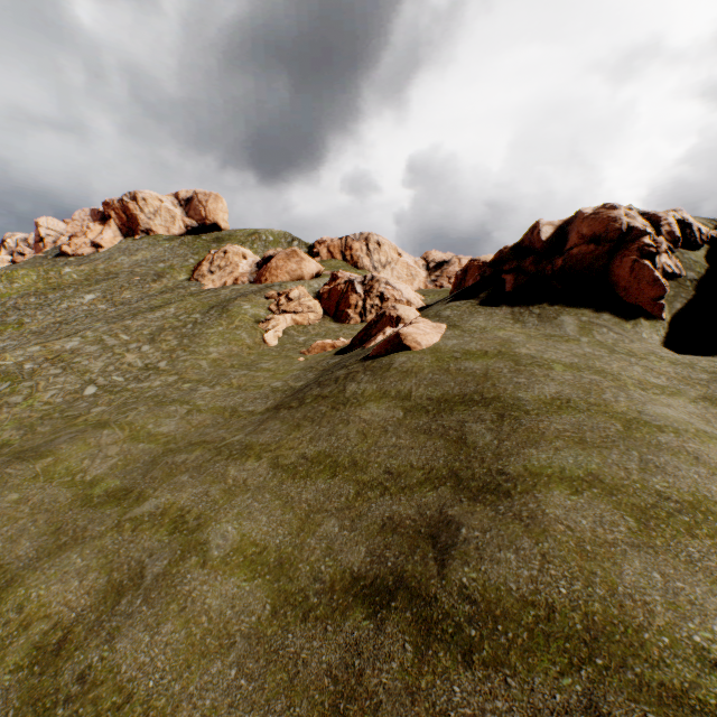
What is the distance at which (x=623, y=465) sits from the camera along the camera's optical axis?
310 inches

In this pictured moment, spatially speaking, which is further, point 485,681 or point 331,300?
point 331,300

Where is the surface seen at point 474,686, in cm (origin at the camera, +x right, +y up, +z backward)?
(160, -453, -496)

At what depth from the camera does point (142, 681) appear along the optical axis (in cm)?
626

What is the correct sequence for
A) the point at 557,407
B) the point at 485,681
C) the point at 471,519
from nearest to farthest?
the point at 485,681, the point at 471,519, the point at 557,407

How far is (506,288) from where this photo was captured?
2017 cm

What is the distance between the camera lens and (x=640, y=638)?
16.0 feet

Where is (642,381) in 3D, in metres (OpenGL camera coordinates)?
(9.49, -0.77, -11.98)

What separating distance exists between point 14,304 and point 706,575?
65735mm

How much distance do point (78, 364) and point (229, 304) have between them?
1453cm

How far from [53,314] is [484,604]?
55713 millimetres

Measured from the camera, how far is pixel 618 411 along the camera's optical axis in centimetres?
974

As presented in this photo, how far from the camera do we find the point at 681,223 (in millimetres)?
19188

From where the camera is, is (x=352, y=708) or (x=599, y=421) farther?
(x=599, y=421)

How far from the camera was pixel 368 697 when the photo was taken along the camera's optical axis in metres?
5.21

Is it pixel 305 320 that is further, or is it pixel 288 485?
pixel 305 320

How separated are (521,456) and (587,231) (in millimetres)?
15292

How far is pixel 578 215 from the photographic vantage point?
19.3m

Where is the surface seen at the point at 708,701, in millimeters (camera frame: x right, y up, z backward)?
(4005, -3929, -4102)

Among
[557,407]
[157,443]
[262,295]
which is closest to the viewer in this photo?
[557,407]

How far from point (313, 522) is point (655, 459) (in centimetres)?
803

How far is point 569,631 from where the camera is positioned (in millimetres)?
5188

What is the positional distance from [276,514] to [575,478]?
23.9 feet
